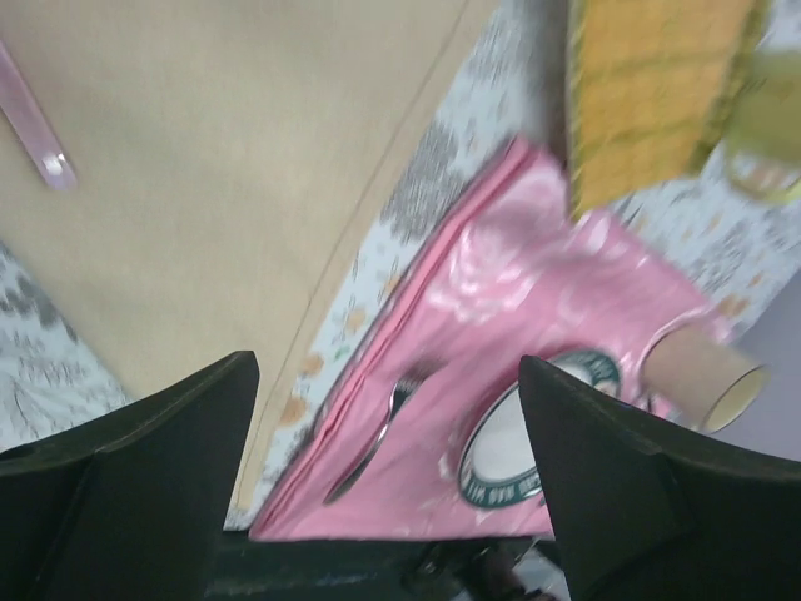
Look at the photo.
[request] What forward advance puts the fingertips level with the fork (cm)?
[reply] 11.5 cm
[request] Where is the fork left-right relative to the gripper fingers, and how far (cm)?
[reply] 1.8 cm right
